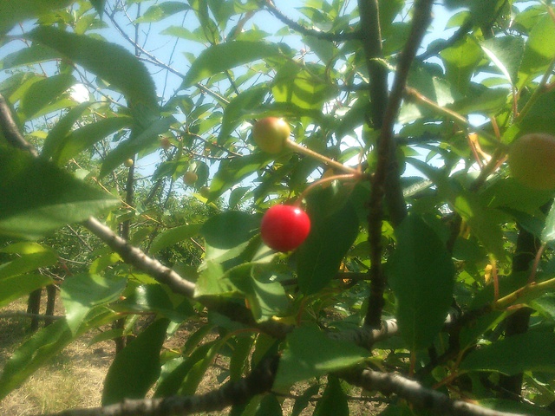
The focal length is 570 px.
| point (x=307, y=95) to the unripe green cherry at pixel (x=270, y=134) depth separation | 0.07 meters |
| the red cherry at pixel (x=284, y=227) depth estimate | 0.22 meters |
| farther one between point (x=424, y=83) and the cherry stem at pixel (x=322, y=158) | point (x=424, y=83) |
| distance camera to the green leaf at pixel (x=421, y=282) | 0.23 meters |
| point (x=1, y=117) depth from viewpoint | 0.21 meters |
| point (x=420, y=287) camera depth | 0.23 meters |
